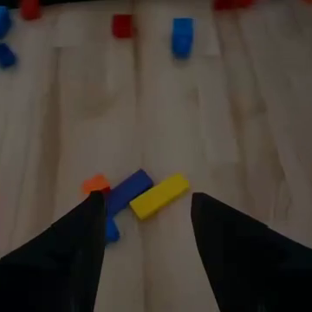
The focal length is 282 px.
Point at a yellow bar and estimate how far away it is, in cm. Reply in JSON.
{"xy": [160, 197], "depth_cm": 34.1}
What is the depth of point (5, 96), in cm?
45.2
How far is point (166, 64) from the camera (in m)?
0.450
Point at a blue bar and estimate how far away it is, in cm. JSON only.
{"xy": [130, 190], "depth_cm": 34.9}
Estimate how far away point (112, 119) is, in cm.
41.4
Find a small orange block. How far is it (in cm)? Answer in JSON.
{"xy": [95, 184], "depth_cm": 33.9}
